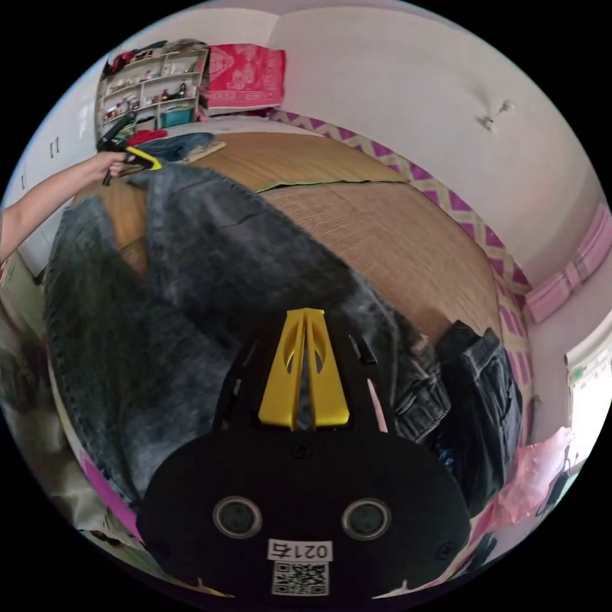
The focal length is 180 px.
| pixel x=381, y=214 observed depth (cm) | 82.4 |
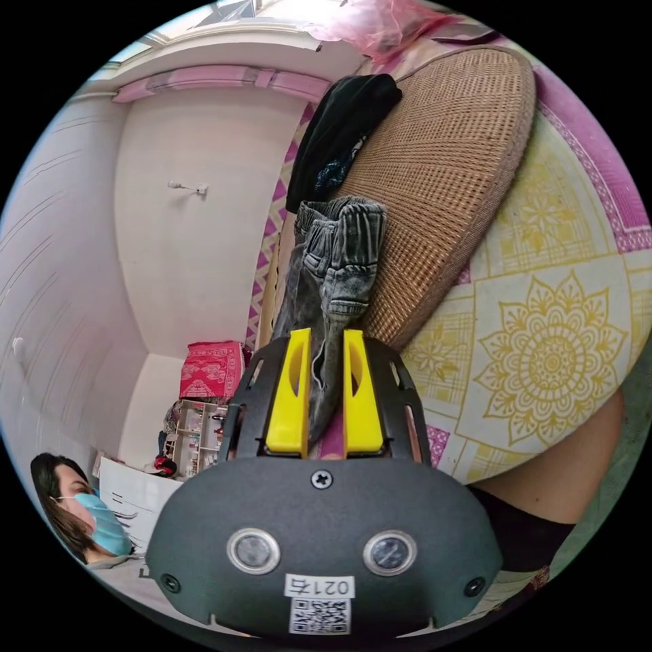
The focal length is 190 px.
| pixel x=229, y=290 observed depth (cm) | 325.4 |
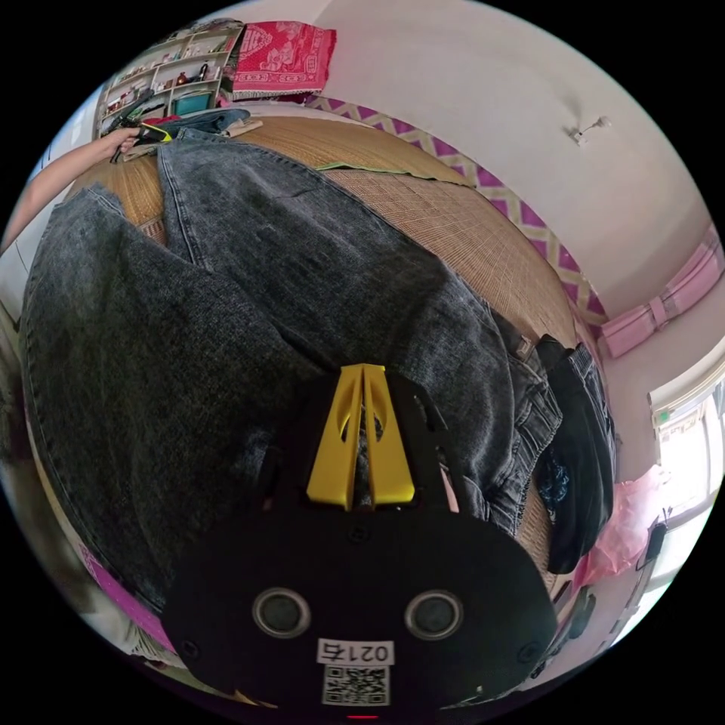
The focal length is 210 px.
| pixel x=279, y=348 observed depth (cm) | 20.7 |
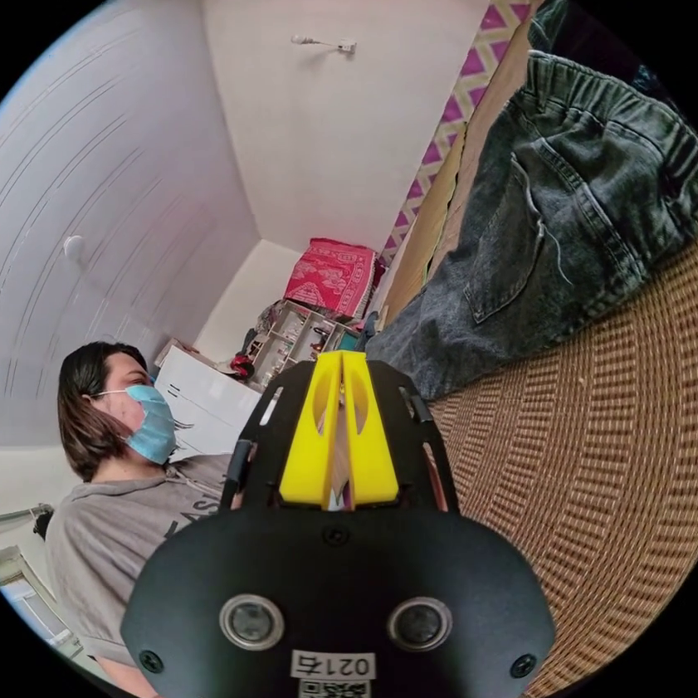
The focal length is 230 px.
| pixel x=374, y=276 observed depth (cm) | 413.3 |
